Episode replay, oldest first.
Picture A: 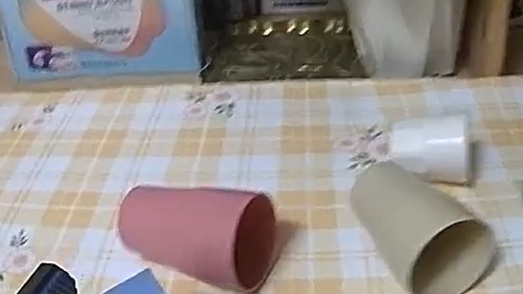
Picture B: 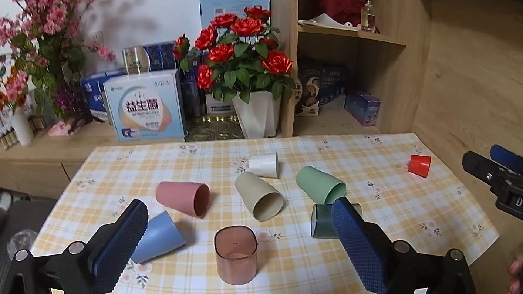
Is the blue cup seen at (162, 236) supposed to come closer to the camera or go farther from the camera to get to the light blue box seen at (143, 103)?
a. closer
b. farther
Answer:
b
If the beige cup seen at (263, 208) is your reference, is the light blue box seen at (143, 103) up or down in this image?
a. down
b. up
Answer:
b
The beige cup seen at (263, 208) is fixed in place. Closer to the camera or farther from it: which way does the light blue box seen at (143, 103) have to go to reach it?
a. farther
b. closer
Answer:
b
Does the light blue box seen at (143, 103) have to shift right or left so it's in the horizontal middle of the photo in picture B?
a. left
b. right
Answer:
b
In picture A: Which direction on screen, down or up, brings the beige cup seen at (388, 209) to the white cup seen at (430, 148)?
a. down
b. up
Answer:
b
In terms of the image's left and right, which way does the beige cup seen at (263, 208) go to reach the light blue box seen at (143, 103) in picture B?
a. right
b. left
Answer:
b
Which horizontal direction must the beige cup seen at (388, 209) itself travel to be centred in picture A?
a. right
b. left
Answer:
b
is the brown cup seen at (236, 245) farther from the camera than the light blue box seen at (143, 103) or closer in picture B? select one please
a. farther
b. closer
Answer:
b
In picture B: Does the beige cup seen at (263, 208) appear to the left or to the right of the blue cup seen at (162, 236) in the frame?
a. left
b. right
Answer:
b
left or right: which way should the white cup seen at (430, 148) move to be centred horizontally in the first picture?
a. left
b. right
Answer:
a
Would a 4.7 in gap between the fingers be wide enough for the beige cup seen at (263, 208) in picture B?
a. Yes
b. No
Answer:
a
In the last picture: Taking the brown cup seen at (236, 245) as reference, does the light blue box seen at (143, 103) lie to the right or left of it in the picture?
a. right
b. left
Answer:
b
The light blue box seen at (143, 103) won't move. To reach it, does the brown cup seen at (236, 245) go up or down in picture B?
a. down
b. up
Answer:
b
